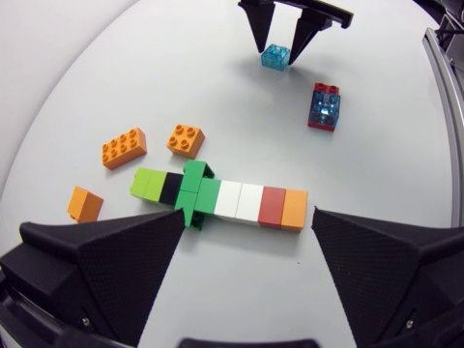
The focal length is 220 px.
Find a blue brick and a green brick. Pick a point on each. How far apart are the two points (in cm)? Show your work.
Blue brick: at (275, 56), depth ≈ 27.6 cm
Green brick: at (211, 184), depth ≈ 19.4 cm
Difference in the image plane ≈ 17.6 cm
Depth difference = 27.6 − 19.4 = 8.2 cm
Straight-line distance = √(difference in the image plane² + depth difference²) = √(17.6² + 8.2²) = 19.4 cm
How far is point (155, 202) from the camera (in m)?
0.202
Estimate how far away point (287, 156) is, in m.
0.229
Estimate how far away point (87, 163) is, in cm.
27.0
